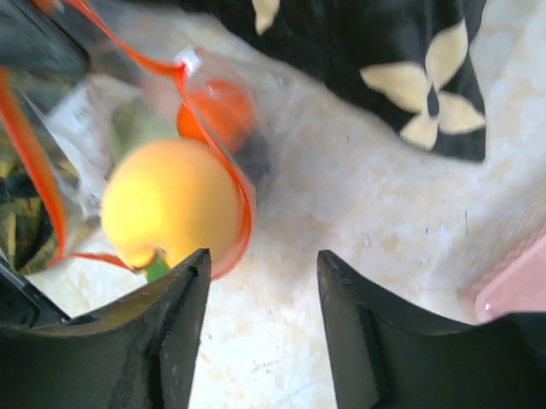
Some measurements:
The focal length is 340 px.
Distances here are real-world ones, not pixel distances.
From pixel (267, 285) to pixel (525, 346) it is 35cm.
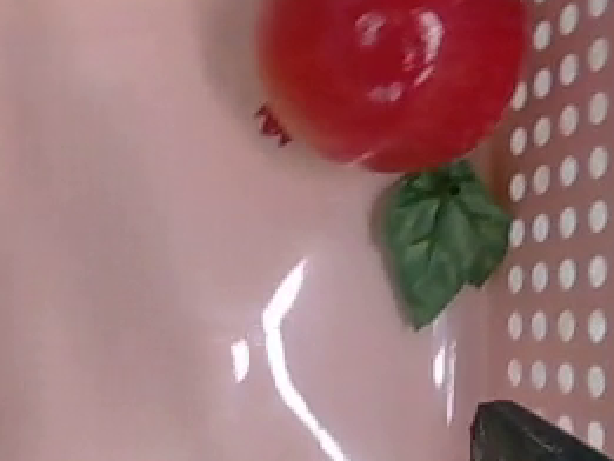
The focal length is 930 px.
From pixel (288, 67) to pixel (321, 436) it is 12cm.
